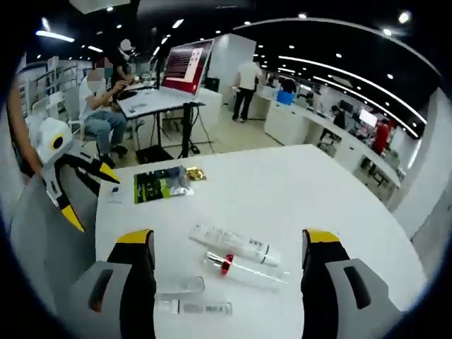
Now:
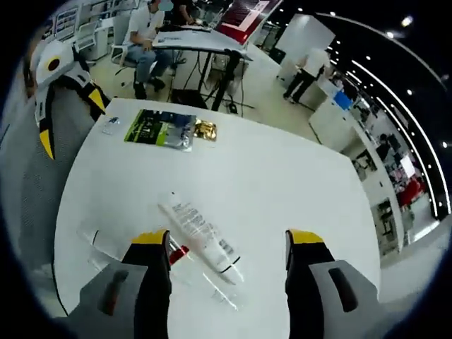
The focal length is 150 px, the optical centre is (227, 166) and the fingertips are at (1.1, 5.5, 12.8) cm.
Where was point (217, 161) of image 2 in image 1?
[216, 192]
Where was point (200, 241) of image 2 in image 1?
[239, 246]
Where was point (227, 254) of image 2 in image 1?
[258, 249]
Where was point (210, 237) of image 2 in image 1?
[242, 241]
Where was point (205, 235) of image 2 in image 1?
[239, 241]
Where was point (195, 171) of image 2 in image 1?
[205, 205]
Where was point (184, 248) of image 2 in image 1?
[229, 257]
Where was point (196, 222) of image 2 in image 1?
[227, 235]
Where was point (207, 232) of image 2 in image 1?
[238, 239]
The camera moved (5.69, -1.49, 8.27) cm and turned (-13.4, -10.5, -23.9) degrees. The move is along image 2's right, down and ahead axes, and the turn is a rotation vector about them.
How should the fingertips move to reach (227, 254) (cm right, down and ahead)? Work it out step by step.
In image 1: (258, 249)
Lens distortion: large, but it mostly cancels out here
With the camera's turn undone = (258, 249) rotated by (13.4, 10.5, 23.9) degrees = (255, 221)
Parallax in y = 221 - 254 = -33 px
Pixels from centre = 221 - 166 = 55 px
Depth = (focal length · move down - pixels from centre · move ahead) / parallax = (150 · (-1.49) - 55 · 8.27) / (-33) = (-223.5 - 454.85) / (-33) = -678.35 / (-33) = 20.6 cm
Right of the camera ≈ -0.1 cm
Down from the camera ≈ 13.8 cm
Offset = (right, down, depth) - fingertips = (-0.1, 13.8, 20.6) - (1.1, 5.5, 12.8) = (-1.2, 8.3, 7.8) cm
If I closed now, would that point be between the fingertips? no
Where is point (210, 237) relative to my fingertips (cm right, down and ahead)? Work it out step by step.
In image 1: (242, 241)
Lens distortion: small
With the camera's turn undone = (242, 241) rotated by (13.4, 10.5, 23.9) degrees = (244, 208)
Parallax in x = 244 - 210 = 34 px
Pixels from centre = 244 - 227 = 17 px
Depth = (focal length · move right - pixels from centre · move ahead) / parallax = (150 · 5.69 - 17 · 8.27) / 34 = (853.5 - 140.59) / 34 = 712.91 / 34 = 21.0 cm
Right of the camera ≈ -2.6 cm
Down from the camera ≈ 10.9 cm
Offset = (right, down, depth) - fingertips = (-2.6, 10.9, 21.0) - (1.1, 5.5, 12.8) = (-3.7, 5.4, 8.2) cm
If I closed now, would that point be between the fingertips? no
